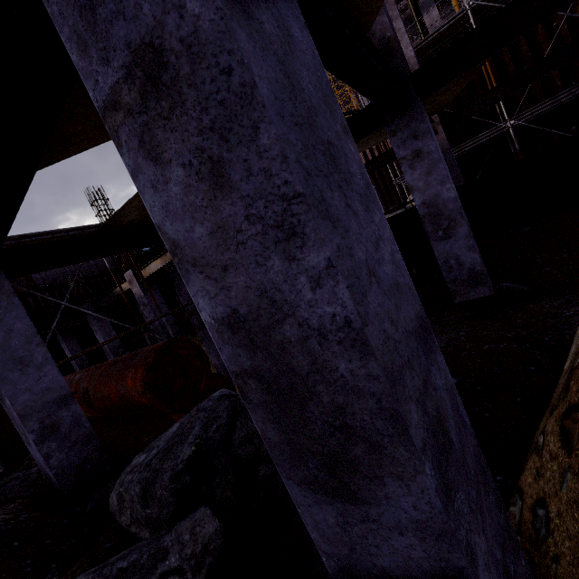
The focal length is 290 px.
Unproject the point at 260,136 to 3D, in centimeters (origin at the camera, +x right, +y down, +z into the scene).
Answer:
(-7, -39, 74)

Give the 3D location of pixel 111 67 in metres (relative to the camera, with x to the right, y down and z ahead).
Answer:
(-0.56, -0.70, 0.92)

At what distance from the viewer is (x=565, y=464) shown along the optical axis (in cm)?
154

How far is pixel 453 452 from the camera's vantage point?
103 centimetres

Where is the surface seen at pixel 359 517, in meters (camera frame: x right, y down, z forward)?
(0.25, 0.80, 1.01)

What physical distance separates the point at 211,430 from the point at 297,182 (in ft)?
9.53

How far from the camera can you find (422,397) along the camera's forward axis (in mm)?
952

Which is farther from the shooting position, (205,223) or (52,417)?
(52,417)

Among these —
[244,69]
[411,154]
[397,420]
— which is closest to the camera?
[244,69]

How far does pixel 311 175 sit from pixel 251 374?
0.71 metres

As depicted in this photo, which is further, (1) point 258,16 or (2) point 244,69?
(1) point 258,16

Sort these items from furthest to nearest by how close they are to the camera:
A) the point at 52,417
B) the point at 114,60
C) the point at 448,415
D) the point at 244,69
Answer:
the point at 52,417 → the point at 448,415 → the point at 114,60 → the point at 244,69

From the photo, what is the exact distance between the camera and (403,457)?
834 mm

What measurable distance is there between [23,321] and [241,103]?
4.98 meters

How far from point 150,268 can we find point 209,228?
34.3 feet

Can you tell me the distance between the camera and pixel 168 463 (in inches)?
103

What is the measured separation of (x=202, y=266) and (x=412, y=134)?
5082mm

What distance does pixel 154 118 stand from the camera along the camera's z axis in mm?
897

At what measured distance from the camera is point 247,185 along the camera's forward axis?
0.80m

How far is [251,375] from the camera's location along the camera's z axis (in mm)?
1065

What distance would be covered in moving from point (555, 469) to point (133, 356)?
5.92 m

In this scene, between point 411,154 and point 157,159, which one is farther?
point 411,154

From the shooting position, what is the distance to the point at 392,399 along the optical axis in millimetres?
791
